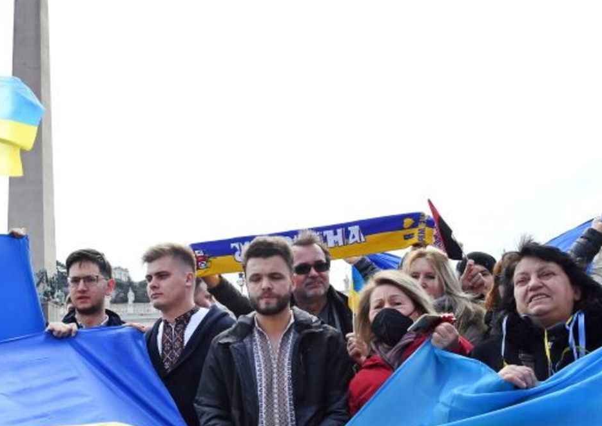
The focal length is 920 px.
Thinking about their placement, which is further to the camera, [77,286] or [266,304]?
[77,286]

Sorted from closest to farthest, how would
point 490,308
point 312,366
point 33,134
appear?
point 312,366
point 490,308
point 33,134

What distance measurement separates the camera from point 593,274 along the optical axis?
447 cm

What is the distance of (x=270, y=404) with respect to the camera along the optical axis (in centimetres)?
403

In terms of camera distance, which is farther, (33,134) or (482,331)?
(33,134)

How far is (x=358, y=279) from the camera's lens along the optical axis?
27.5ft

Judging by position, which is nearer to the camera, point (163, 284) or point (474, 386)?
point (474, 386)

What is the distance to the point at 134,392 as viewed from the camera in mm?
4552

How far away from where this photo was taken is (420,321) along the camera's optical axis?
3.93 m

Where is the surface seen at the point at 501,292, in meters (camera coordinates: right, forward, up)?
(0.96, 4.46, -0.38)

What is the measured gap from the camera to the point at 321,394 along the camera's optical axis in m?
4.05

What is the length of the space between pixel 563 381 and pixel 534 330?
1.90 feet

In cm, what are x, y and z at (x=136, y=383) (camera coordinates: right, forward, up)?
(-83, 461, -86)

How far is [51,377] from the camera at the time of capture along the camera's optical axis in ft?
14.9

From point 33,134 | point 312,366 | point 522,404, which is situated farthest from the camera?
point 33,134

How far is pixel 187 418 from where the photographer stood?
14.9 feet

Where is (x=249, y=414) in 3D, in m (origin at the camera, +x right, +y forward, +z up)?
(-0.23, 4.03, -0.89)

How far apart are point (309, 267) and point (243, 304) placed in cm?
178

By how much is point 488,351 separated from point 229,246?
5.36m

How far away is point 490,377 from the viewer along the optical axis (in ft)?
11.8

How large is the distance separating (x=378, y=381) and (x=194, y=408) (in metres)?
1.00

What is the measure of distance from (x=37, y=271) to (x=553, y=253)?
12825mm

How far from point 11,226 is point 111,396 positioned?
1105 centimetres
